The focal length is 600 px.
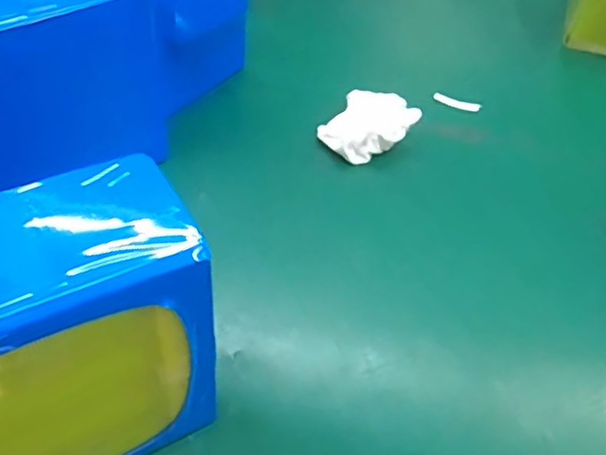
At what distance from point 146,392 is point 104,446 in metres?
0.039

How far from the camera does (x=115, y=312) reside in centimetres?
23.2

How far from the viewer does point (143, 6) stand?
0.443m

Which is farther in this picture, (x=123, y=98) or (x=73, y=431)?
(x=123, y=98)

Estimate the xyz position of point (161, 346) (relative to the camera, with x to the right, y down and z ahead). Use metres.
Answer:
(-0.062, 0.052, 0.262)

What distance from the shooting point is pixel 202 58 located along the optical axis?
521 millimetres

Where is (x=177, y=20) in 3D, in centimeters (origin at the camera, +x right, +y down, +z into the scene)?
(-10.0, -16.4, 47.3)

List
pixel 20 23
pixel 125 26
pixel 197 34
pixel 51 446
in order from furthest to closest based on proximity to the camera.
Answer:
pixel 197 34 → pixel 125 26 → pixel 20 23 → pixel 51 446

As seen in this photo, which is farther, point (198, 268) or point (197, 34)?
point (197, 34)

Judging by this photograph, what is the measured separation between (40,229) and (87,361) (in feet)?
0.192

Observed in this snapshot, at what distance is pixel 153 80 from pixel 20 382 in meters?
0.326

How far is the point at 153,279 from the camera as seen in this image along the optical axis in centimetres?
23.2

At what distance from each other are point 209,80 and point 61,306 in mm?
372

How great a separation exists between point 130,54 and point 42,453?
313 millimetres

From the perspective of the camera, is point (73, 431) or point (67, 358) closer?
point (67, 358)

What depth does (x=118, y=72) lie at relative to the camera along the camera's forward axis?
480 mm

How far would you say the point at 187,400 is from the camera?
0.302 m

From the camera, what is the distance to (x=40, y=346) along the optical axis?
224 millimetres

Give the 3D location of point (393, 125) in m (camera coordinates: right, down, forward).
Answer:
(0.077, -0.086, 0.504)

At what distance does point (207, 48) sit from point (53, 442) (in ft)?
1.171

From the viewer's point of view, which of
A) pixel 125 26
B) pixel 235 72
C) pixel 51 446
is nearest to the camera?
pixel 51 446

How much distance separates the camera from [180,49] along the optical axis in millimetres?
496

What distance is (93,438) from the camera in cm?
28.2
